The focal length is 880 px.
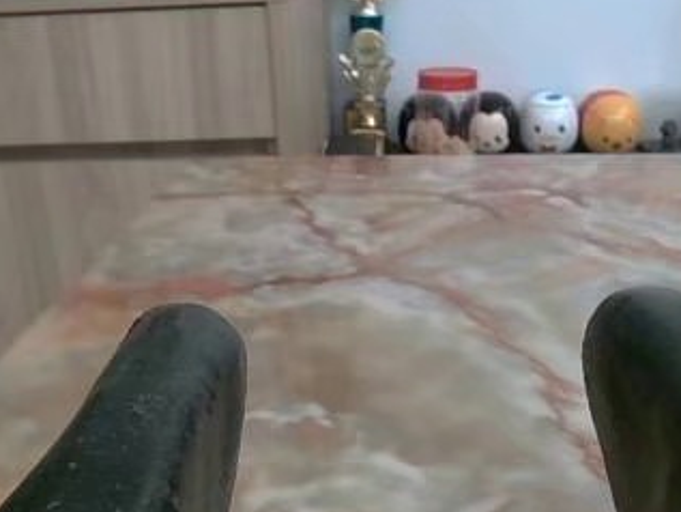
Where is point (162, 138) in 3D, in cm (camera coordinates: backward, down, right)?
(-105.9, -13.9, -21.4)

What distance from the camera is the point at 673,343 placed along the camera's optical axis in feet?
0.295

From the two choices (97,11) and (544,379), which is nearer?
(544,379)

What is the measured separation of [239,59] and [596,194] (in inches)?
17.98

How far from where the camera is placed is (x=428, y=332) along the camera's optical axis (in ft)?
1.684

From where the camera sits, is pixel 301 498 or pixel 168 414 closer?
pixel 168 414

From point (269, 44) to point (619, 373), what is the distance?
95.5cm

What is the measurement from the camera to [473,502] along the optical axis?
1.174 ft

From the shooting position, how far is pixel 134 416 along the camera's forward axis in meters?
0.076

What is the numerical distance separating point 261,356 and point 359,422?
9.5 centimetres

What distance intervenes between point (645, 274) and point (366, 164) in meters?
0.376

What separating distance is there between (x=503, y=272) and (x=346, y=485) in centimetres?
26.5

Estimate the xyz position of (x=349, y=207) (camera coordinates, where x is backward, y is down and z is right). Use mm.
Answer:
(-760, -40, 7)

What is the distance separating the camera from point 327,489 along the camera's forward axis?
37.1cm

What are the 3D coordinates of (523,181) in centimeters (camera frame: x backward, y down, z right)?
(-81.9, -6.8, 17.0)

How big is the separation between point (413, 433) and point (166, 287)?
0.252 metres

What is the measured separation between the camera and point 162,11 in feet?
3.304

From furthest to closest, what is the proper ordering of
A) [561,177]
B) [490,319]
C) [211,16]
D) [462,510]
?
1. [211,16]
2. [561,177]
3. [490,319]
4. [462,510]

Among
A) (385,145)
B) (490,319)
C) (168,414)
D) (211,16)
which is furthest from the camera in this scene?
(385,145)

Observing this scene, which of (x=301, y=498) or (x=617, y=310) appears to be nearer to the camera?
(x=617, y=310)

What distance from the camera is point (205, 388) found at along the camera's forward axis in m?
0.085

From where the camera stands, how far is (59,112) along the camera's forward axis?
3.475ft

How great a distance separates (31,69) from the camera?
104.4 centimetres
